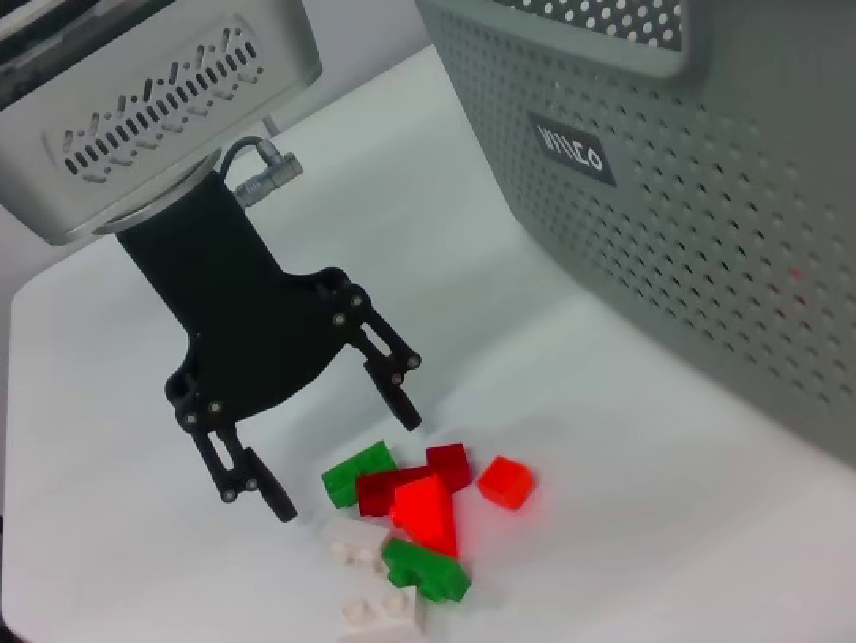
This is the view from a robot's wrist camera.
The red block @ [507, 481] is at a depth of 370 mm.
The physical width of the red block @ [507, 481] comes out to 18 mm.
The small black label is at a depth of 355 mm.
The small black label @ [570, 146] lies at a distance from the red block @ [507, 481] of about 130 mm.
